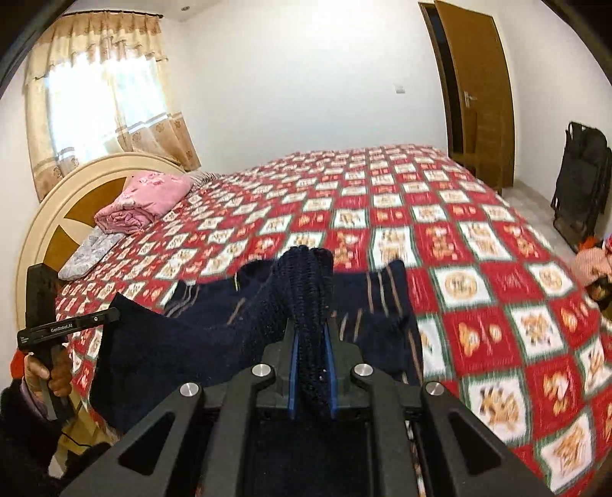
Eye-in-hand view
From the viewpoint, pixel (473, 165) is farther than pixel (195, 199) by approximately 45.5 centimeters.
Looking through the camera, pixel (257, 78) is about 166.8 centimeters away.
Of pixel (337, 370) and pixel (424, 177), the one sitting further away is pixel (424, 177).
